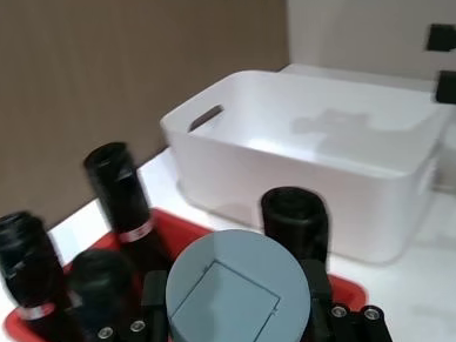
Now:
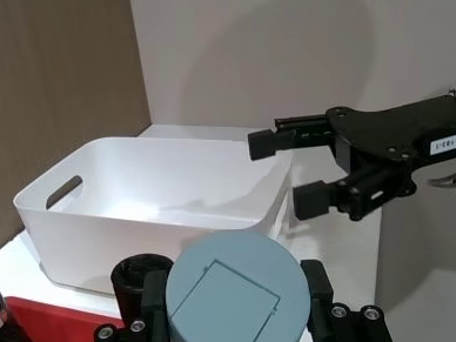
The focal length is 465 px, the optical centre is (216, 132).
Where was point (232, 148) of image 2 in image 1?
[378, 93]
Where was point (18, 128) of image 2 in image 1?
[168, 54]
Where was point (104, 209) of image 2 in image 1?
[241, 139]
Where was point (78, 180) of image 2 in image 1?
[219, 109]
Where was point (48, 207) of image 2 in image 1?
[191, 131]
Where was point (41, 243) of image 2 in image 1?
[183, 164]
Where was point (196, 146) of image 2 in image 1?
[343, 87]
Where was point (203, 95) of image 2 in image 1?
[350, 36]
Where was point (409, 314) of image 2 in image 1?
out of view
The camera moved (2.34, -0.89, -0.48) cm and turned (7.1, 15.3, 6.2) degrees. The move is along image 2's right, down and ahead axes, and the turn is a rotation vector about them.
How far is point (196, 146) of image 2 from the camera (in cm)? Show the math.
In image 1: (343, 87)
Lens distortion: small
With the camera's turn undone = (343, 87) rotated by (-7.1, -15.3, -6.2) degrees = (213, 139)
Disparity in x = 213 - 196 = 17 px
Pixels from centre = 213 - 216 = -3 px
Depth = (focal length * move right - pixels from centre * move ahead) / disparity = (465 * 2.34 - (-3) * (-0.48)) / 17 = (1088.1 - 1.44) / 17 = 1086.66 / 17 = 63.9 cm
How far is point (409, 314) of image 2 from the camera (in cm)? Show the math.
In image 1: out of view, so can't triangulate
Depth: about 101.7 cm
